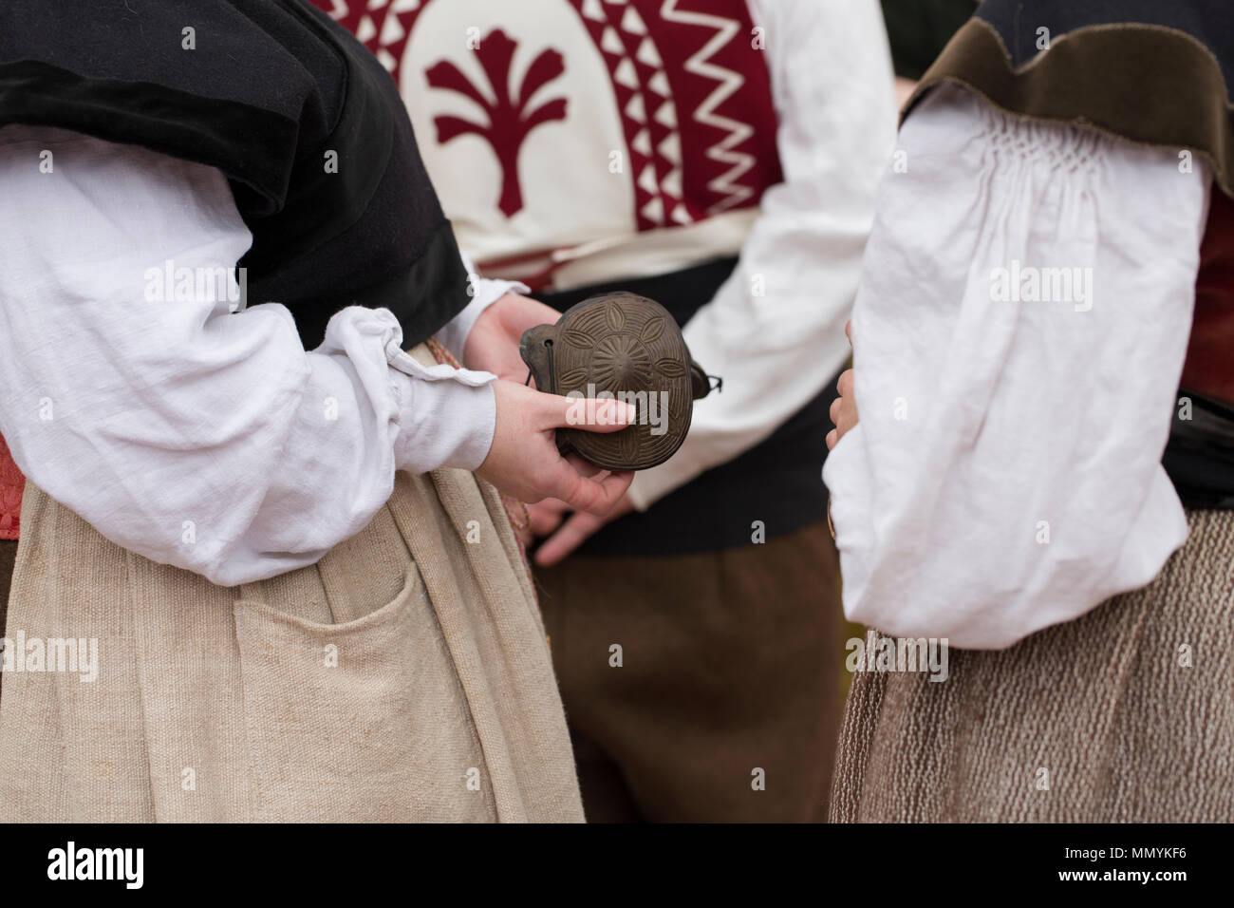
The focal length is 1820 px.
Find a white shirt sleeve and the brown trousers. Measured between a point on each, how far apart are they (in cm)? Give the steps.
White shirt sleeve: at (1016, 374), depth ≈ 107.8 cm
Brown trousers: at (701, 680), depth ≈ 174.2 cm
Difference across the image ≈ 30.6 cm
Depth difference = 174.2 - 107.8 = 66.4 cm
Total distance = sqrt(difference across the image^2 + depth difference^2) = sqrt(30.6^2 + 66.4^2) = 73.1 cm
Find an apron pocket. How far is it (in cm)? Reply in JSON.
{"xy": [358, 717], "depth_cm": 115.9}
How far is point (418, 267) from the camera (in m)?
1.256
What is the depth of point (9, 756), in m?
1.148
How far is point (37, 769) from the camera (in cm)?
114.9
